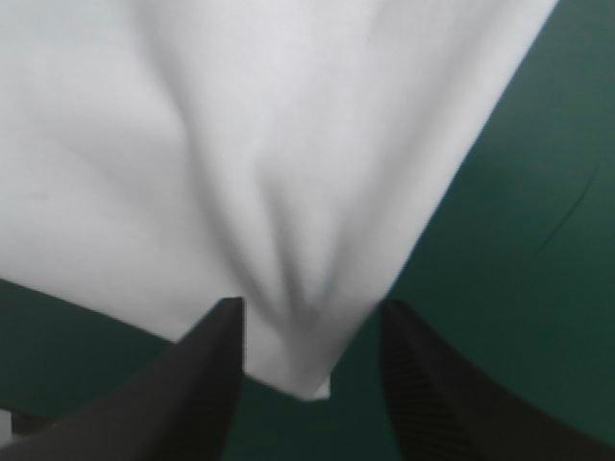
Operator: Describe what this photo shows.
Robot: A pale, white-looking piece of fabric with soft folds lies over a dark green surface. Two dark, blurry gripper fingers reach in from the bottom edge, close to a corner of the fabric.
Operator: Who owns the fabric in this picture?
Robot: The photo doesn't show who owns it.
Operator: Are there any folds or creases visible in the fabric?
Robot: Yes, there are.
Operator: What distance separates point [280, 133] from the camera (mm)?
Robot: 147
